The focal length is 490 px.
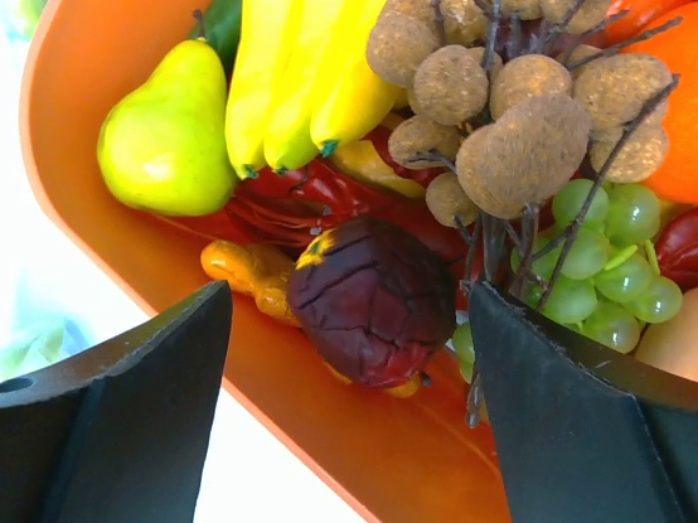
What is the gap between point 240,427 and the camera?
1.262 feet

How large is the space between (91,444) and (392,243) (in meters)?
0.144

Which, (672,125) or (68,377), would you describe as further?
(672,125)

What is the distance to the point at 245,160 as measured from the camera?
0.744ft

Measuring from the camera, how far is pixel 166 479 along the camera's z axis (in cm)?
10.1

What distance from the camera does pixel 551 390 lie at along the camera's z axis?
9.2cm

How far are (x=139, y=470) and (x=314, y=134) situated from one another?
0.460 ft

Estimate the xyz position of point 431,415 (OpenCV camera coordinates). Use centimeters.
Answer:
(4.5, 8.6, 27.3)

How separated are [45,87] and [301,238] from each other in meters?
0.148

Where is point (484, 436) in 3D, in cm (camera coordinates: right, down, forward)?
(7.4, 9.7, 27.0)

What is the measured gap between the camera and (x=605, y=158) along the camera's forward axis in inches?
6.15

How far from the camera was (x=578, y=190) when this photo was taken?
17.1 centimetres

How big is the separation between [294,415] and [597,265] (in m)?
0.129

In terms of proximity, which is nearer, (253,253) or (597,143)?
(597,143)

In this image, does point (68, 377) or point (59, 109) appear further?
point (59, 109)

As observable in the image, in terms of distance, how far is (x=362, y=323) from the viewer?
190mm

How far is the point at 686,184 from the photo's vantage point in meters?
0.182

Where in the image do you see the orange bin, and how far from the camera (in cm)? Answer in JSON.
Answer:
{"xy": [91, 38], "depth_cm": 24.3}
